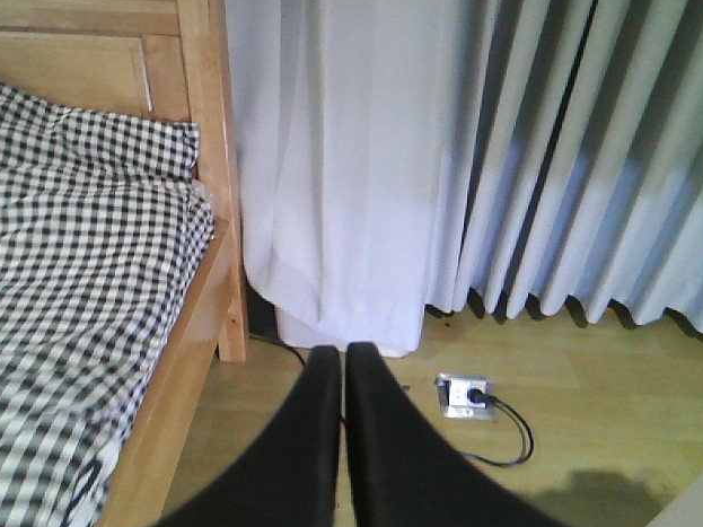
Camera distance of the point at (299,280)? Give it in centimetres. 119.7 cm
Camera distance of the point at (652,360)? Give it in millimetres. 1443 mm
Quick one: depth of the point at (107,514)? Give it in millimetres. 615 mm
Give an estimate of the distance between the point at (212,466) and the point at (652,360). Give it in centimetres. 109.2 cm
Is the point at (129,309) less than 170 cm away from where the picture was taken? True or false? true
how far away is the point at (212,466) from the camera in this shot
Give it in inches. 44.5 in
